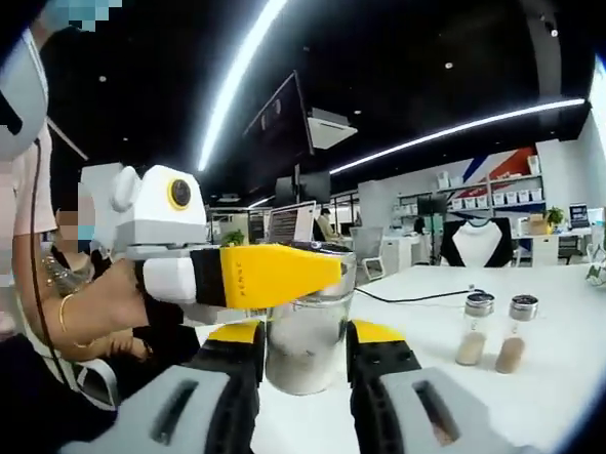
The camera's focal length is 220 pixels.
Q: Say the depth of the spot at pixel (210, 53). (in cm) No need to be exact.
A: Roughly 157 centimeters.
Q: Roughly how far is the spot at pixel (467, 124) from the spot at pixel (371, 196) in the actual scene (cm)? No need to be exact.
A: Roughly 333 centimeters in a straight line.
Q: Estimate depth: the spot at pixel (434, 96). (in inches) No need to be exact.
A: Approximately 90 inches.
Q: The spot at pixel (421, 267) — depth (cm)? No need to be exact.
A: That's 107 centimeters.
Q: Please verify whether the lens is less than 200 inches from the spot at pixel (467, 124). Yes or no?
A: Yes
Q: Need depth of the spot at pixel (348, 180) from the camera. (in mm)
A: Estimated at 5746 millimeters.
